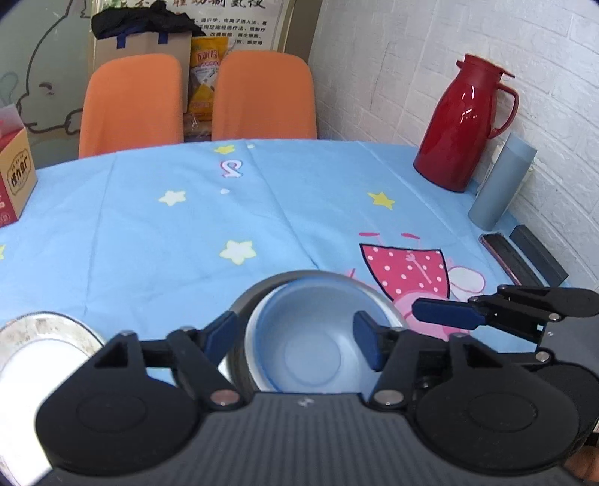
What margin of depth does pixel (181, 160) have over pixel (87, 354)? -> 26.2 cm
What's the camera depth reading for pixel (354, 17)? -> 80.9 cm
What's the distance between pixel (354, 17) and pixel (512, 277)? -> 107.5 cm
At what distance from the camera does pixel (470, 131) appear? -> 45.3 cm
